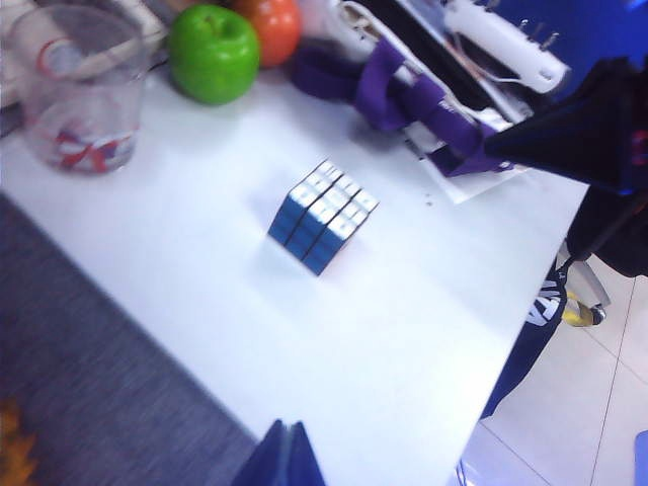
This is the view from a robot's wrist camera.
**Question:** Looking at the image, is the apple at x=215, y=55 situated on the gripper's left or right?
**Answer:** left

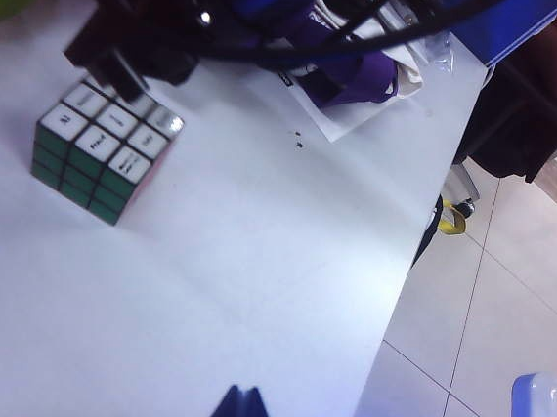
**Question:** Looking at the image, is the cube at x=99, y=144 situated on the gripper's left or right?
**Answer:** left

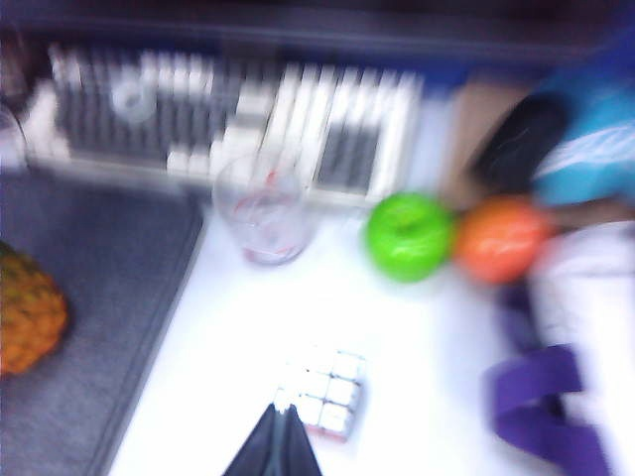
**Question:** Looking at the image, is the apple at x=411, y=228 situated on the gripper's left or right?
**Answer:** right

